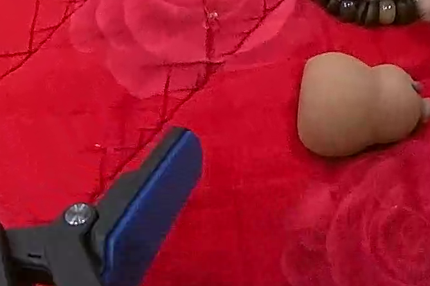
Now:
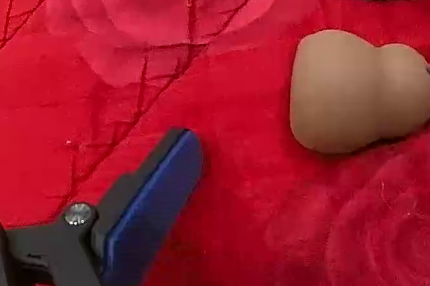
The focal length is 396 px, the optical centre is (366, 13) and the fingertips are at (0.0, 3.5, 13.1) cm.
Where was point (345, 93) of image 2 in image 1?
[345, 106]
